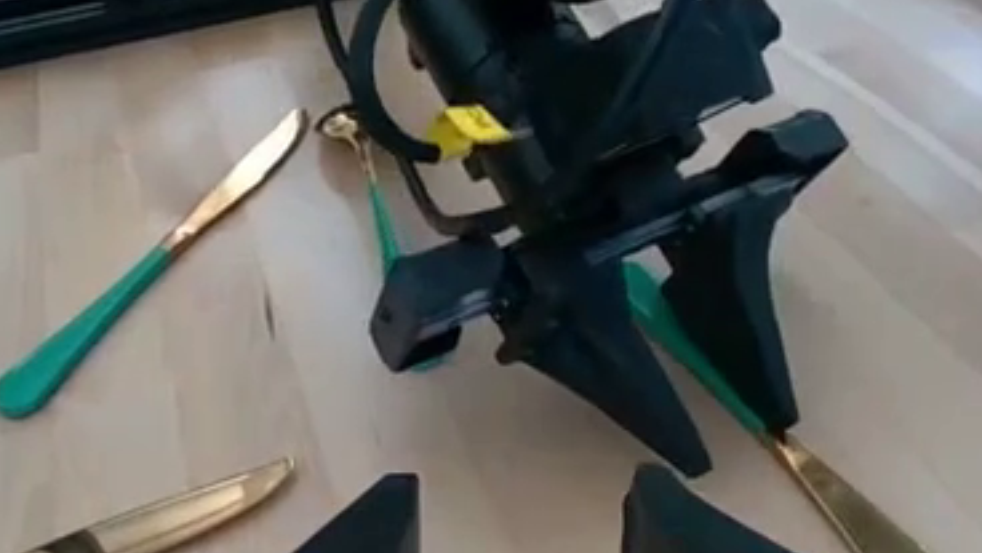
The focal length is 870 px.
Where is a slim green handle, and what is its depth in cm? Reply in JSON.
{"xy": [30, 383], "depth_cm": 33.3}
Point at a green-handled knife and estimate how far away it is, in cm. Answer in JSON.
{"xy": [118, 543], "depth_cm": 28.3}
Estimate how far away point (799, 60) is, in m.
0.479
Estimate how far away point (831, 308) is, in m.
0.342
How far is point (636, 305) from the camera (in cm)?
33.7
